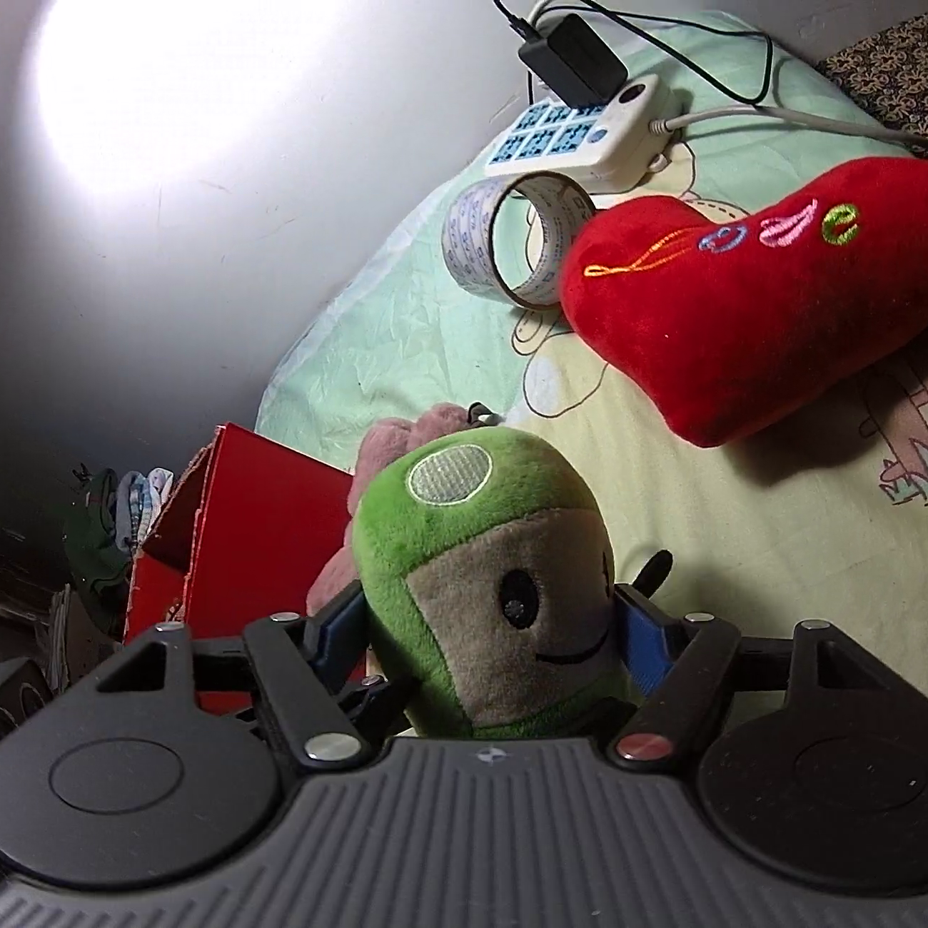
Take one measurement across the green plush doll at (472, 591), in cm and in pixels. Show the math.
True size ~ 5.8 cm
Opposite edges: (372, 612), (612, 562)
Size in the image = sqrt((612 - 372)**2 + (612 - 562)**2) = 245 px
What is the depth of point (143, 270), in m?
0.560
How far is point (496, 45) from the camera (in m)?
0.379
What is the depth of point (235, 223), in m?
0.525
